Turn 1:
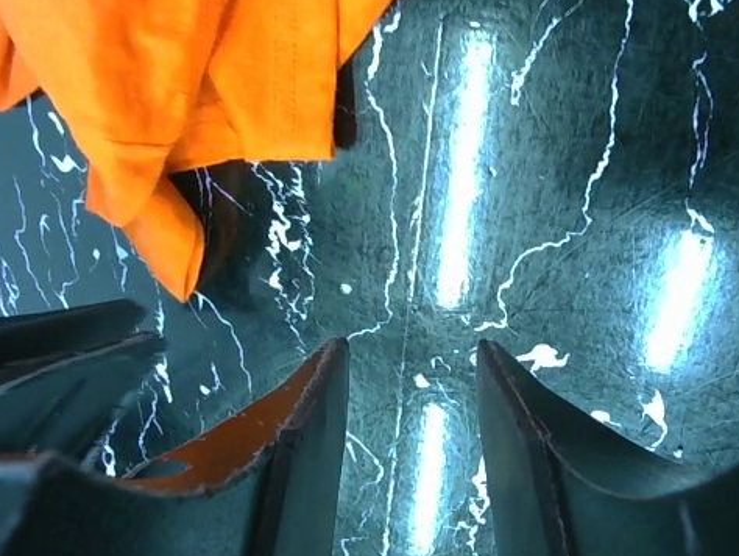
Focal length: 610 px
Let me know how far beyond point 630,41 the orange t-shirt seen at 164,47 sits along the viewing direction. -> Roughly 0.032 m.
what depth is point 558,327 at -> Point 558,327 sits about 0.207 m away.
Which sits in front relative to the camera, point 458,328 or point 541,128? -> Point 541,128 is in front.
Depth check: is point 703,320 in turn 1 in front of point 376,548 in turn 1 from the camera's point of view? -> Yes
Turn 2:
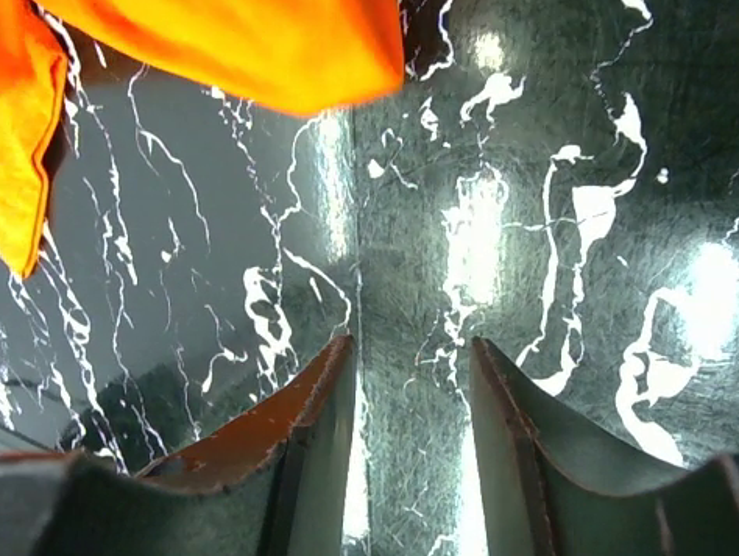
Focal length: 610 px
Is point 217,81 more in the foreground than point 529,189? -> No
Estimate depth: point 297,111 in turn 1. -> 0.208 m from the camera.
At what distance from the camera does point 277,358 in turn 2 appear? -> About 0.297 m.
